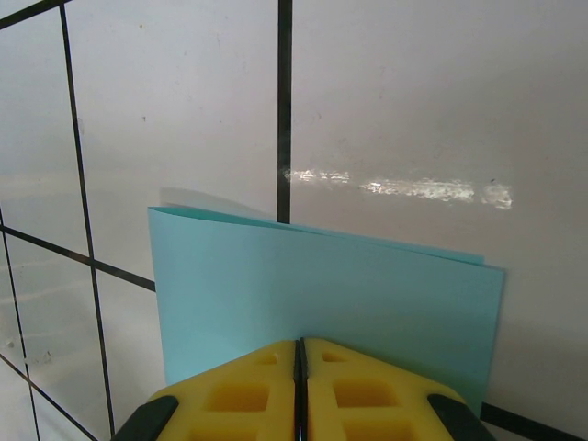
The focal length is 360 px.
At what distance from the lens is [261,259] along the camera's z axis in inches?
3.78

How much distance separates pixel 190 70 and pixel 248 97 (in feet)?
0.074

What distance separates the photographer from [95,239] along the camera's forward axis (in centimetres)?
14.7

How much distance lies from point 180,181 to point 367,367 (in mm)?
74

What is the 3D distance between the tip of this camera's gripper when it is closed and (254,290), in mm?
22

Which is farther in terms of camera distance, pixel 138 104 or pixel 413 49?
pixel 138 104

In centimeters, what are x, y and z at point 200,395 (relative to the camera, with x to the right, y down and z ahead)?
(-1.6, 3.0, 6.4)

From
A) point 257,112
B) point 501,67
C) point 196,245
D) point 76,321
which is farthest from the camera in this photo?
point 76,321

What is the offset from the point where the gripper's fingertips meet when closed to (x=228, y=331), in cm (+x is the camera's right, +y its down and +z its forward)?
(-2.2, -0.2, 1.6)

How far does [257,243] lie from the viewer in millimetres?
95

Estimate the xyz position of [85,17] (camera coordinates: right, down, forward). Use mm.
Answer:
(-71, -70, 122)

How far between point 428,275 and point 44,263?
18.8cm

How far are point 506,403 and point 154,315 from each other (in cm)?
11.1

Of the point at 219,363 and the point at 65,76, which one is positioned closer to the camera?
the point at 219,363

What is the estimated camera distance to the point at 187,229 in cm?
10.9

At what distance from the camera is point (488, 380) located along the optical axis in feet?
0.227

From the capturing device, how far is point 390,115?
7.1 centimetres

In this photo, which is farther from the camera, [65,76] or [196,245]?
[65,76]

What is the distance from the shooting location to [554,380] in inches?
2.47

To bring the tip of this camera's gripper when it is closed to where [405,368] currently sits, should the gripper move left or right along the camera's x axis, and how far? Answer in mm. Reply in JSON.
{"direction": "right", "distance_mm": 22}

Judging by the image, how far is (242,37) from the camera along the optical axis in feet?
0.286

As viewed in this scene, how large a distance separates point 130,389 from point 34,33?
151 mm

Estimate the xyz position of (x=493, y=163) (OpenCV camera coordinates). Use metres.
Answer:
(0.035, -0.010, 0.062)

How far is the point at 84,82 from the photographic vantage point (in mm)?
130

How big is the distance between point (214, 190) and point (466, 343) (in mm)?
72

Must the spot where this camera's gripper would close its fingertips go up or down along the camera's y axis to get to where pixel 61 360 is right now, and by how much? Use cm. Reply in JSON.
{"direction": "down", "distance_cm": 3.9}

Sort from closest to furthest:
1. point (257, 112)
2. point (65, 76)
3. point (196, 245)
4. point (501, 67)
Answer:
point (501, 67) → point (257, 112) → point (196, 245) → point (65, 76)
